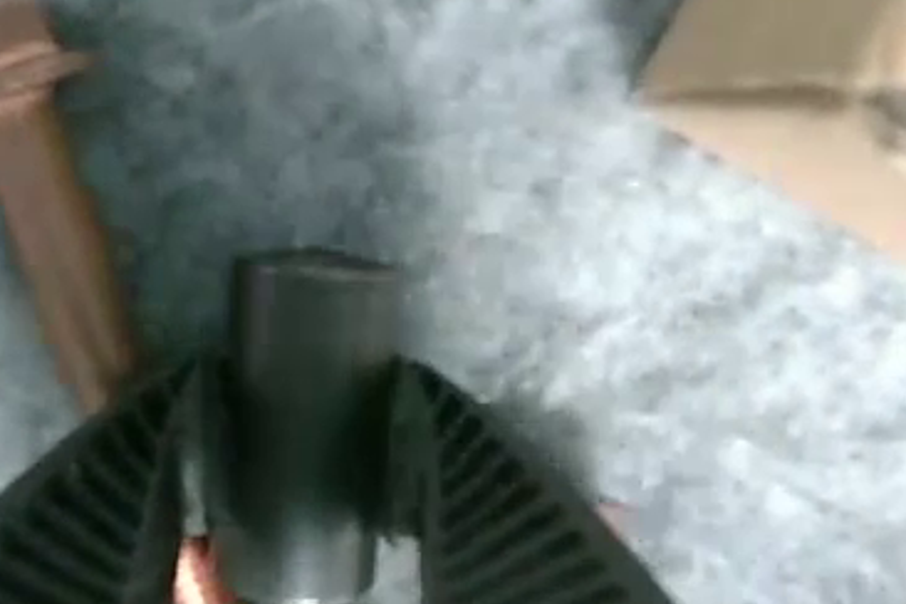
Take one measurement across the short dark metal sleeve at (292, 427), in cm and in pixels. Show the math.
Physical size: about 1.8 cm
Endpoints: (214, 421), (384, 436)
Size in pixels = sqrt((384 - 214)^2 + (436 - 421)^2) = 171 px
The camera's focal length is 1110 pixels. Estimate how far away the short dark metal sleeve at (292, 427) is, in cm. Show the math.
Distance from the camera = focal length * physical size / size in pixels = 1110 * 1.8 / 171 = 11.7 cm
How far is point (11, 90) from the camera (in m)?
0.112
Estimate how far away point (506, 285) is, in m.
0.126
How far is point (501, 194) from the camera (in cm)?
12.6
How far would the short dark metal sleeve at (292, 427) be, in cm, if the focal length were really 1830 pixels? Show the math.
Distance from the camera = focal length * physical size / size in pixels = 1830 * 1.8 / 171 = 19.3 cm
